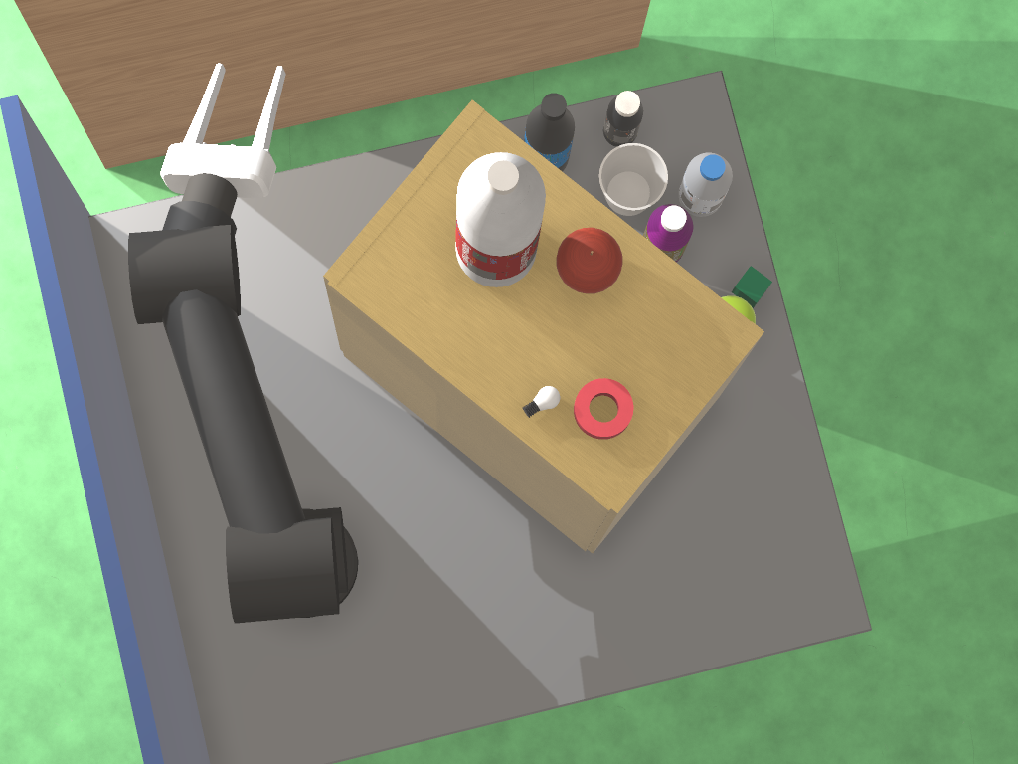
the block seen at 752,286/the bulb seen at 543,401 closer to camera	bulb
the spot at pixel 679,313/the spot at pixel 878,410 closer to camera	spot at pixel 679,313
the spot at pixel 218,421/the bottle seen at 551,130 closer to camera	spot at pixel 218,421
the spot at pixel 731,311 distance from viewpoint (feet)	8.6
